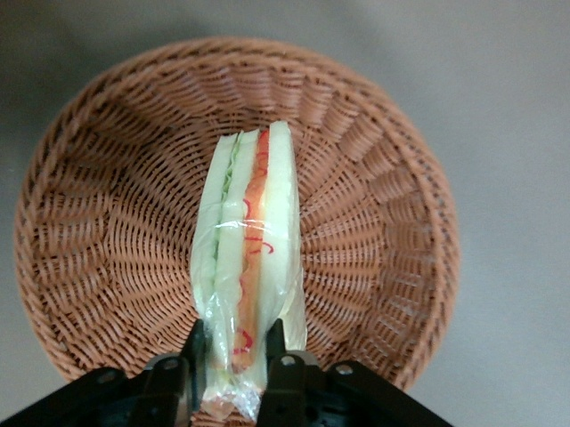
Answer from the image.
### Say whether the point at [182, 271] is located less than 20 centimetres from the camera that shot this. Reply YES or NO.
NO

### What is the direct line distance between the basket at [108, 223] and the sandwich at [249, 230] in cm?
around 15.8 centimetres

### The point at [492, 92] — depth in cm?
around 25.7 centimetres

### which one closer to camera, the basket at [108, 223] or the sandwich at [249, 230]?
the sandwich

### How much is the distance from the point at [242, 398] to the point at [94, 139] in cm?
around 18.4 centimetres

